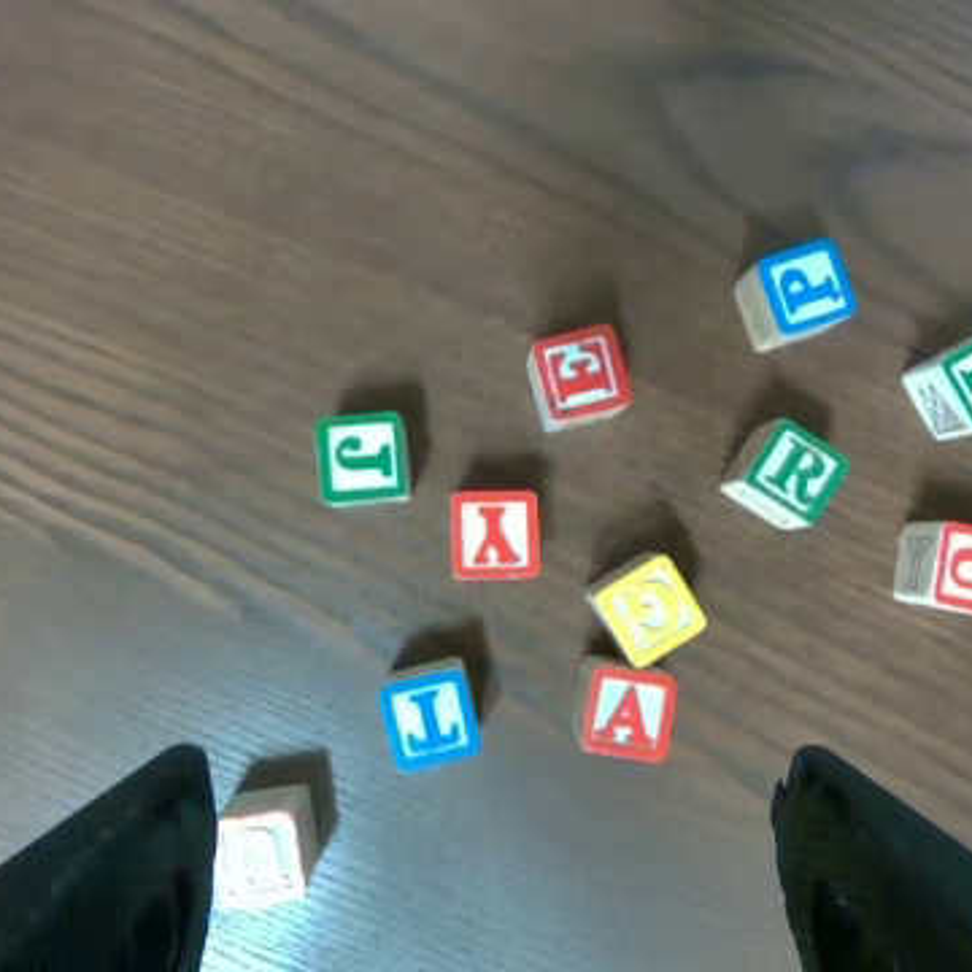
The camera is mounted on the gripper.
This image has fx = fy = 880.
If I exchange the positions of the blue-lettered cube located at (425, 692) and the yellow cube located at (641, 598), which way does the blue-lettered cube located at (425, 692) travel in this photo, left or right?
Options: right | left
right
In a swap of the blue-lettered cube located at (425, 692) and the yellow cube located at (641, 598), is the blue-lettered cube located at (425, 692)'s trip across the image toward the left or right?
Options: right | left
right
